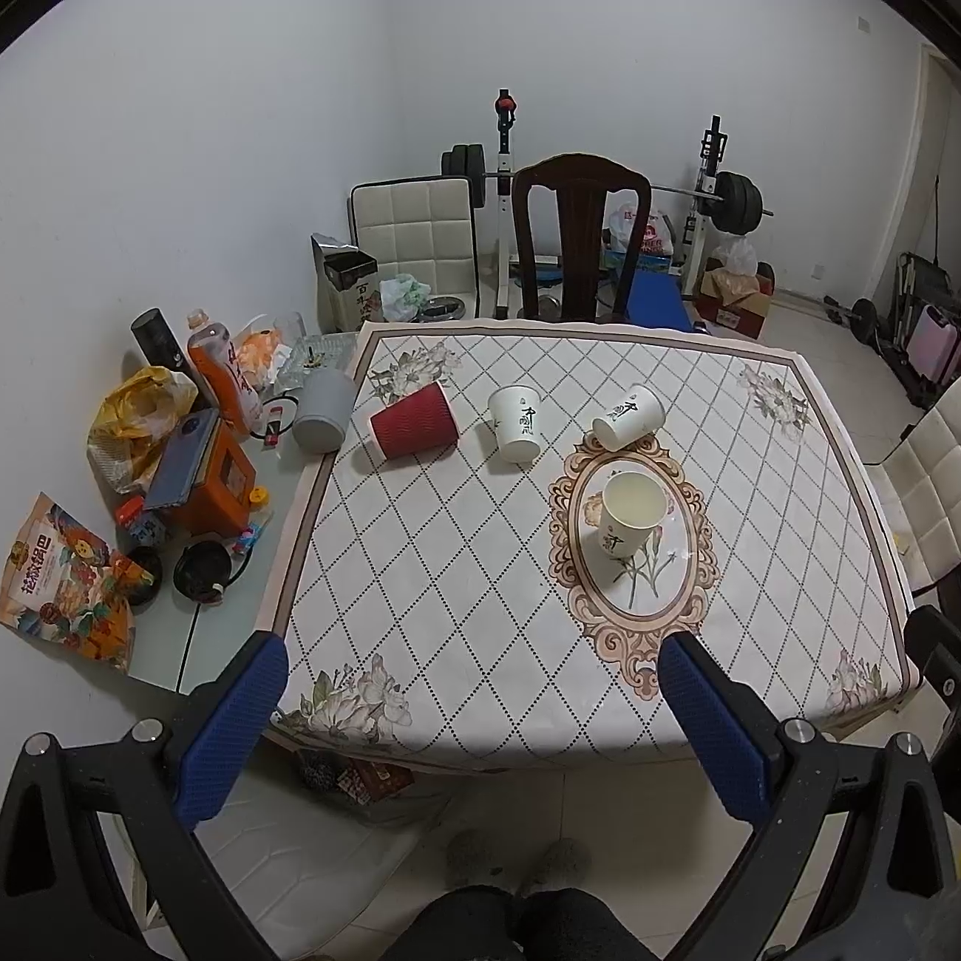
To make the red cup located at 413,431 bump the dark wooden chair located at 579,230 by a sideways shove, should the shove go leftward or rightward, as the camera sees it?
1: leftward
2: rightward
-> 2
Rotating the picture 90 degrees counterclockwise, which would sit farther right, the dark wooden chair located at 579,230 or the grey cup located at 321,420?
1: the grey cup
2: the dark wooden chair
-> 1
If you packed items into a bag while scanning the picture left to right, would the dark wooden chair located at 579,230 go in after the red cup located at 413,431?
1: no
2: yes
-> 2
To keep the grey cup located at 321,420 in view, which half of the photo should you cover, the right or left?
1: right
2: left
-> 1
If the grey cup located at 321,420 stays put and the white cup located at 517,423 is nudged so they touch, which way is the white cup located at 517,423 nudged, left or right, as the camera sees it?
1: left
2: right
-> 1
